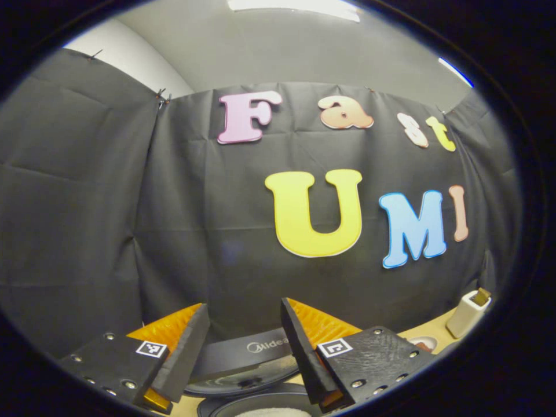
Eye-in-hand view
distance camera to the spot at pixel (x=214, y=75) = 1911 millimetres
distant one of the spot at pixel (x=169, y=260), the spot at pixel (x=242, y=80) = The spot at pixel (x=242, y=80)
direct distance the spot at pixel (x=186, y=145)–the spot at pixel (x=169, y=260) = 573 millimetres
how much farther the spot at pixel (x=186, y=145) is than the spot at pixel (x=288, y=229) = 116 millimetres
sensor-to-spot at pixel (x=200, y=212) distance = 631 millimetres
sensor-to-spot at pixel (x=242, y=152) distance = 683 millimetres
